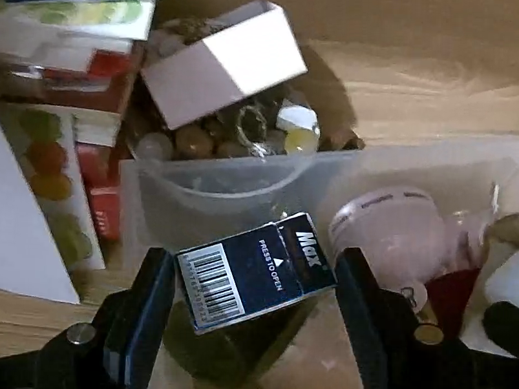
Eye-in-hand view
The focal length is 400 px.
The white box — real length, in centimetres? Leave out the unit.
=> 7.1
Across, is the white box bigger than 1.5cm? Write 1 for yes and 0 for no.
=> 1
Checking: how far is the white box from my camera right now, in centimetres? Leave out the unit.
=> 17.6
